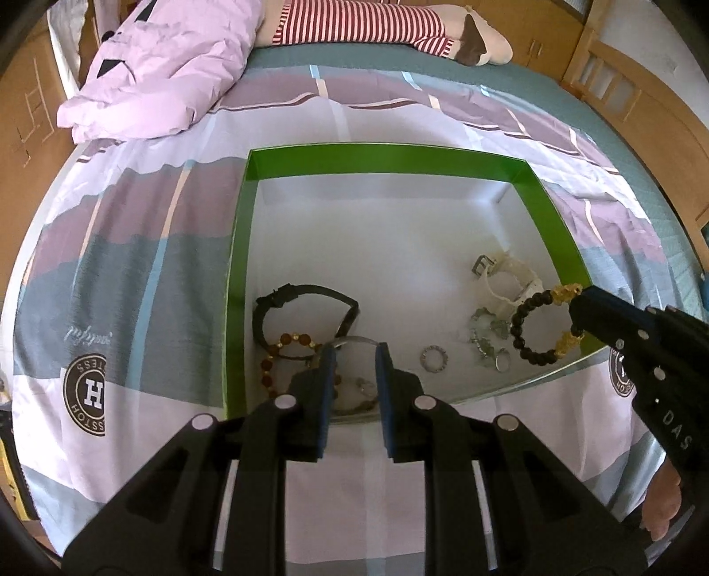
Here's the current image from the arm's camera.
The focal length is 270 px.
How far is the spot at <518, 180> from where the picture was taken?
24.6 centimetres.
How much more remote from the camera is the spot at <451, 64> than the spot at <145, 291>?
37.6 centimetres.
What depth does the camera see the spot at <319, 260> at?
23.5 centimetres.
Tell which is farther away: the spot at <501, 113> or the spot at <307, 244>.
The spot at <501, 113>.
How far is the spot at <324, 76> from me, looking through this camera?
41.1 centimetres.
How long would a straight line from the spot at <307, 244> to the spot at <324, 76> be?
39.8 centimetres.
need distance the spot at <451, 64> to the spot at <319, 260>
79.2 centimetres.
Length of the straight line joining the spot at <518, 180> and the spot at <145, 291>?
40.3 centimetres.
